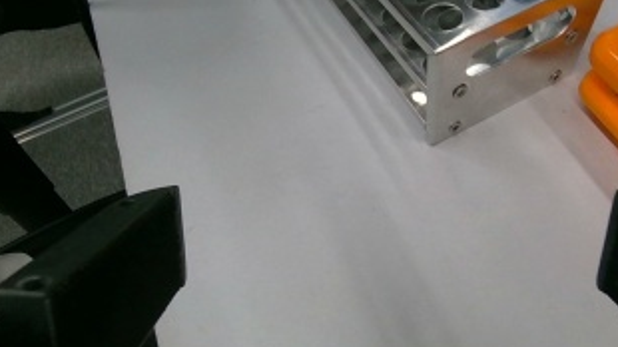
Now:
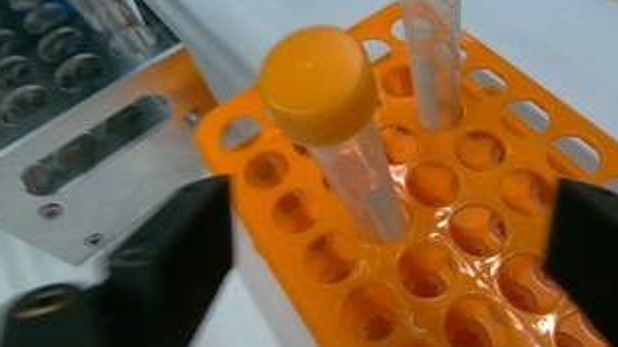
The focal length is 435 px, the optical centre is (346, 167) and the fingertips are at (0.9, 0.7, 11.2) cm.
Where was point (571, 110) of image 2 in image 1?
out of view
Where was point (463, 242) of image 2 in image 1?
out of view
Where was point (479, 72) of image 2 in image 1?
out of view
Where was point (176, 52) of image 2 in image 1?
out of view
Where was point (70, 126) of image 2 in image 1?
[521, 19]
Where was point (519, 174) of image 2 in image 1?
out of view
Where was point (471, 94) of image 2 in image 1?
out of view
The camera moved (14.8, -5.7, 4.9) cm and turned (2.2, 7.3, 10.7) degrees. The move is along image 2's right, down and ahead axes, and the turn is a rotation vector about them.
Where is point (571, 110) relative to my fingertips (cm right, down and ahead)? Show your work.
Match in image 1: out of view, so can't triangulate
Estimated depth: about 16.2 cm
Right of the camera = (x - centre x) * depth / focal length = (571 - 346) * 16.2 / 435 = 8.4 cm
Down from the camera = (y - centre y) * depth / focal length = (110 - 167) * 16.2 / 435 = -2.1 cm
Offset = (right, down, depth) - fingertips = (8.4, -2.1, 16.2) - (0.9, 0.7, 11.2) = (7.5, -2.8, 5.0) cm
If I closed now, would that point be between the fingertips? no
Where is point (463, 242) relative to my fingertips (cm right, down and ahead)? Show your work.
Match in image 1: out of view, so can't triangulate
Estimated depth: about 14.3 cm
Right of the camera = (x - centre x) * depth / focal length = (463 - 346) * 14.3 / 435 = 3.8 cm
Down from the camera = (y - centre y) * depth / focal length = (242 - 167) * 14.3 / 435 = 2.5 cm
Offset = (right, down, depth) - fingertips = (3.8, 2.5, 14.3) - (0.9, 0.7, 11.2) = (2.9, 1.8, 3.1) cm
If I closed now, would that point be between the fingertips? no
